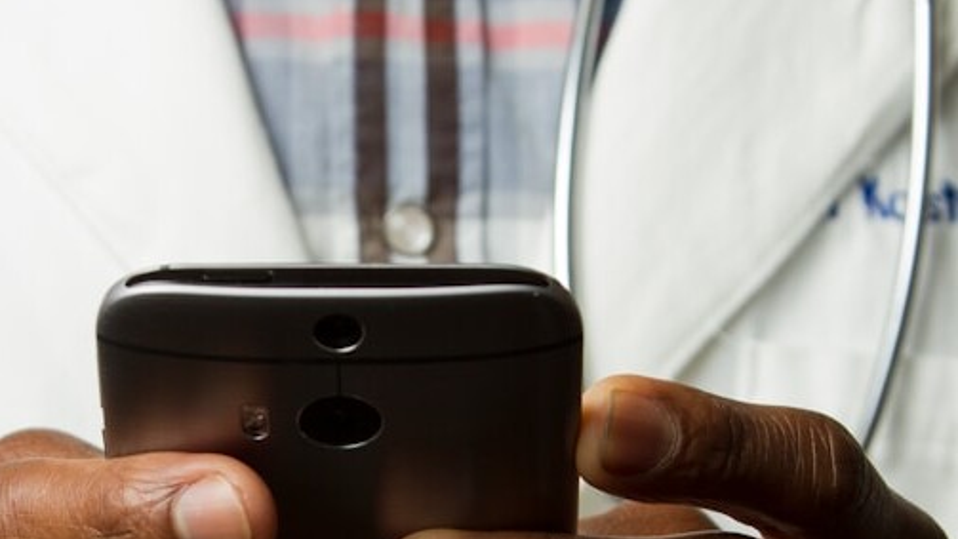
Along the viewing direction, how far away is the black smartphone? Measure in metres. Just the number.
0.355
